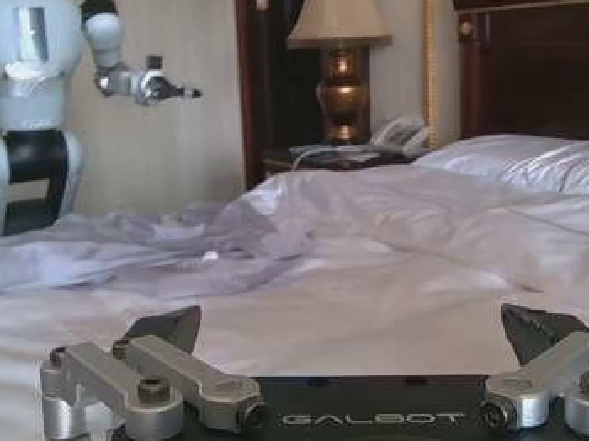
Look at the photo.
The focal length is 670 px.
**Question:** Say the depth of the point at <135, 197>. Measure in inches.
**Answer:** Approximately 144.2 inches.

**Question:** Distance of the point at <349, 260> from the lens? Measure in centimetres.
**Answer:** I'd estimate 122.5 centimetres.

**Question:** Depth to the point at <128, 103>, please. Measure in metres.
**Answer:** The depth is 3.554 metres.

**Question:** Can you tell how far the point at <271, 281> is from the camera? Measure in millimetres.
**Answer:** 1160 millimetres or so.

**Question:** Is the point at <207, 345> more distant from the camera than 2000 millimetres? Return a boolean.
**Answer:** False

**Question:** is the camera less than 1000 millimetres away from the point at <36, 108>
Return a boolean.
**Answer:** False

